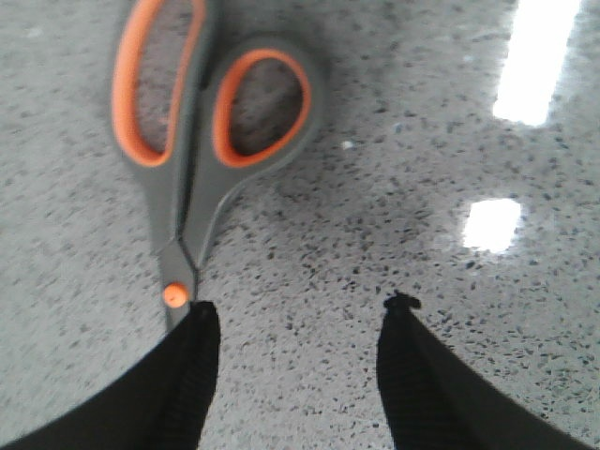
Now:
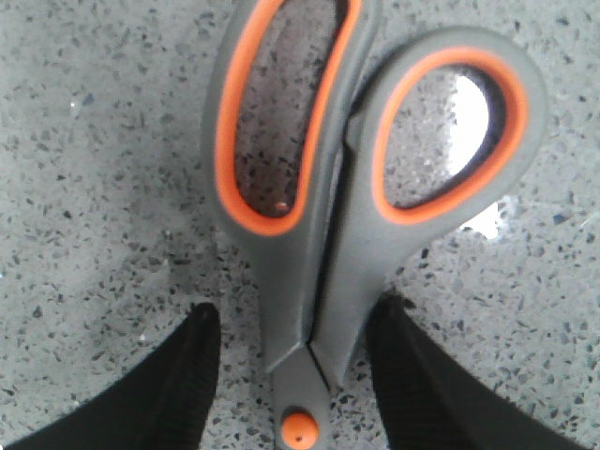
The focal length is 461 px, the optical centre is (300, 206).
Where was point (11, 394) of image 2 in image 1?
out of view
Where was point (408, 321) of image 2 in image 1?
on the gripper
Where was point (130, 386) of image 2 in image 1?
on the gripper
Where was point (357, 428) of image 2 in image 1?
[214, 298]
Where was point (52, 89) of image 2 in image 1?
[11, 20]
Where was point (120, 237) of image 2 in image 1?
[57, 138]
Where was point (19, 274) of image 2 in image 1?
out of view
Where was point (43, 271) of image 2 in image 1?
[8, 155]
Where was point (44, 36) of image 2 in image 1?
out of view
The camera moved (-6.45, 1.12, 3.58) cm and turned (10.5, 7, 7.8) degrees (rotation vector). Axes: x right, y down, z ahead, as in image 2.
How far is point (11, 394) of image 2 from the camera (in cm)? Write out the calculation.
In image 1: out of view, so can't triangulate
Depth ~ 14.4 cm
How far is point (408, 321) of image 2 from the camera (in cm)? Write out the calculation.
In image 1: it moves with the camera, so can't triangulate
Depth ~ 10.5 cm
